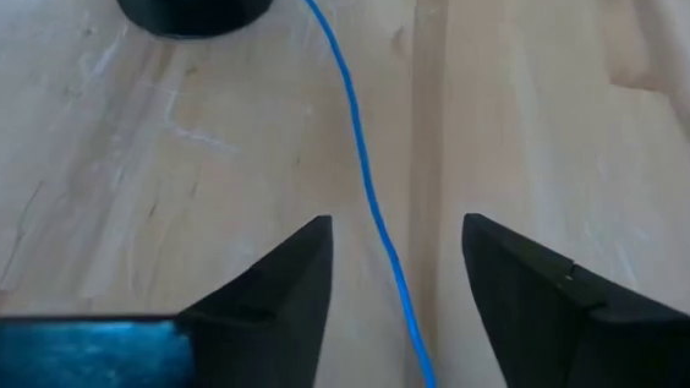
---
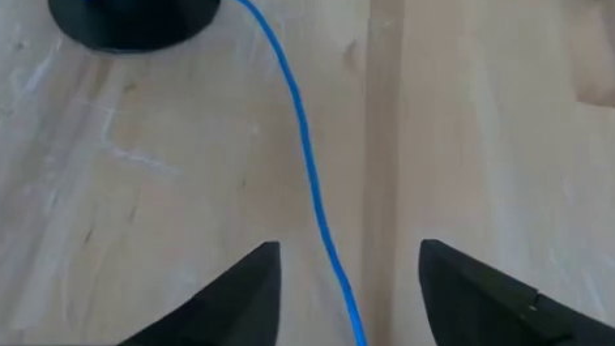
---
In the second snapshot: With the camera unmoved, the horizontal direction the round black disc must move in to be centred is right.
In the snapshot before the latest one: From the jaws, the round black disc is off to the left as seen in the photo.
